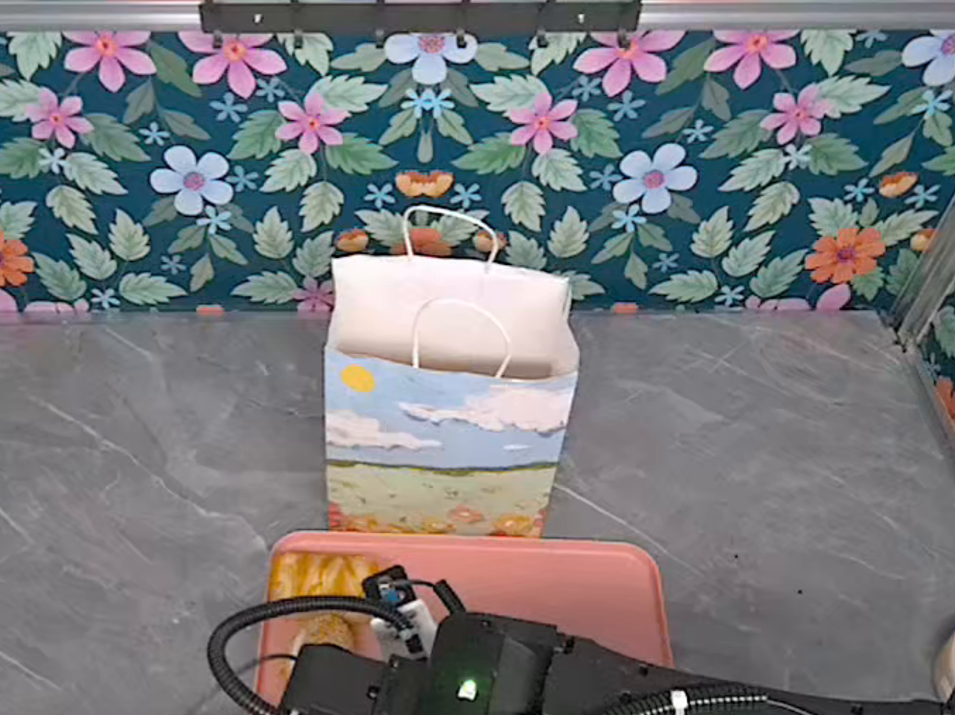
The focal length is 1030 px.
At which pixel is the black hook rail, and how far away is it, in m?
(216, 17), 0.936 m
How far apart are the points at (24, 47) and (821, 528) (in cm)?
92.5
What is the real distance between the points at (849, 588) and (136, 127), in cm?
85.2
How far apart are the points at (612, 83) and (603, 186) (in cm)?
12.3
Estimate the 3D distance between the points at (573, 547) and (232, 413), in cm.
40.0
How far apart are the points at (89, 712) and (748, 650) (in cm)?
61.0
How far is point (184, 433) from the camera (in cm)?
113.1
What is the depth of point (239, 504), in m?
1.071
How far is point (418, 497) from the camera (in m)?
0.964
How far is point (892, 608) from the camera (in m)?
0.991
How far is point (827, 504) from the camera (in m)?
1.069
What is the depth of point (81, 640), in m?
0.977
